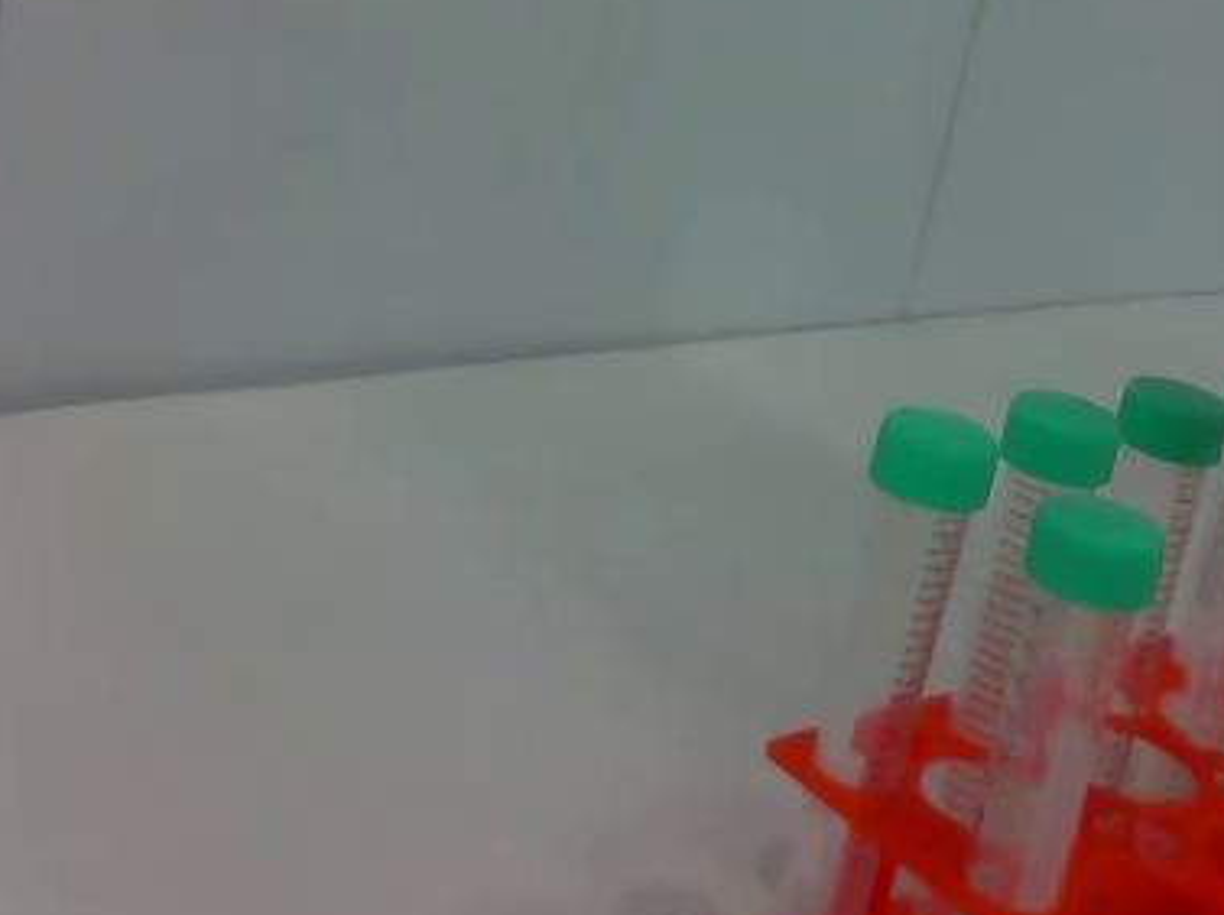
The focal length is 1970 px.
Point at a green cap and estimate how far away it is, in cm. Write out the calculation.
Pixel: (1099, 556)
Edge pixels: (1030, 536), (1159, 568)
Size in pixels = √((1159 − 1030)² + (568 − 536)²) = 133 px
Actual size ≈ 2.0 cm
Depth = focal length × actual size / size in pixels = 1970 × 2.0 / 133 = 29.6 cm
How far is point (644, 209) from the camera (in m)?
0.677
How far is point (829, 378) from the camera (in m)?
0.711
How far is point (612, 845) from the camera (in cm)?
41.0
